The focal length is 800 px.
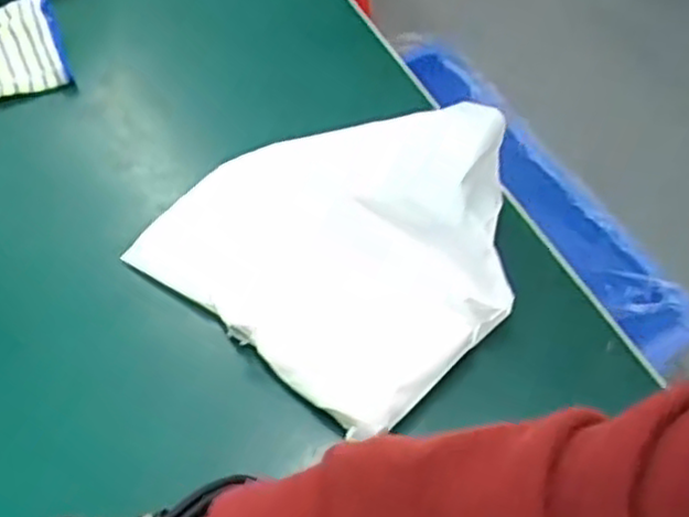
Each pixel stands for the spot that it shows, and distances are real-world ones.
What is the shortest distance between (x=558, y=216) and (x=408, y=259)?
0.796 metres

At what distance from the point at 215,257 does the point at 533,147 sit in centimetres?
85.2

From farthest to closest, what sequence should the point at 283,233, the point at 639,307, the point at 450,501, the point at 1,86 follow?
the point at 639,307 → the point at 1,86 → the point at 283,233 → the point at 450,501

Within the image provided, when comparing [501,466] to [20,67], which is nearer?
[501,466]

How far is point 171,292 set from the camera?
1.442 feet

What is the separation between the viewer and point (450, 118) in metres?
0.415

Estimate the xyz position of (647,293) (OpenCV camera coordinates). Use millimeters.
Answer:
(415, 48, 1091)

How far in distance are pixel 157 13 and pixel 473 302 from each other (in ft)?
1.134

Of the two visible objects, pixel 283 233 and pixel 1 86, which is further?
pixel 1 86

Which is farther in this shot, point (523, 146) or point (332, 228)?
point (523, 146)

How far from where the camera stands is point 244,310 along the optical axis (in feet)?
1.342

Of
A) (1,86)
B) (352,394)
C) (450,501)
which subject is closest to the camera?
(450,501)

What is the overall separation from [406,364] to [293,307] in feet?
0.212

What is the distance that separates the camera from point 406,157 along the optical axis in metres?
0.409

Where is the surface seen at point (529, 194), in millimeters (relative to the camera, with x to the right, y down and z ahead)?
(272, -94, 1171)

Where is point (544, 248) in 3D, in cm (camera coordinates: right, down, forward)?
(11.4, -0.6, 45.7)

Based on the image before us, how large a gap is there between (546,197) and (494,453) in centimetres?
94.6

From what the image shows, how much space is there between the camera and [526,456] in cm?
25.8

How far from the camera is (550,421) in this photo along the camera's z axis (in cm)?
27.5

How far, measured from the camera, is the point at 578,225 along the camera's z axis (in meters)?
1.151

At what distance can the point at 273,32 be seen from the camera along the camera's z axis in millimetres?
573

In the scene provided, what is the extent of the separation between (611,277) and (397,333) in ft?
2.628

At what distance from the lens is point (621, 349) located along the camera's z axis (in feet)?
1.390
